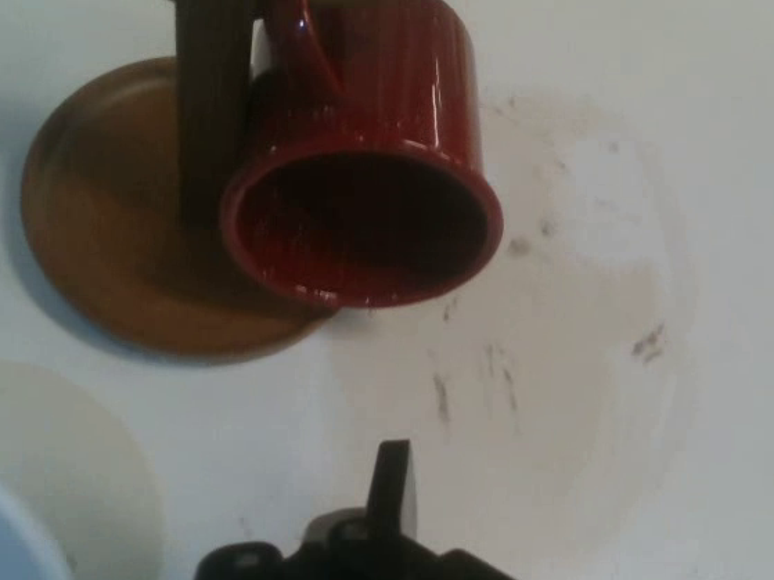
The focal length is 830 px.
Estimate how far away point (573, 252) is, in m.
0.414
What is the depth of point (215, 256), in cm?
35.2
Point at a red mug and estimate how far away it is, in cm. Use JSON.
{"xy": [357, 204], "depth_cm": 34.6}
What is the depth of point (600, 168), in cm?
44.0
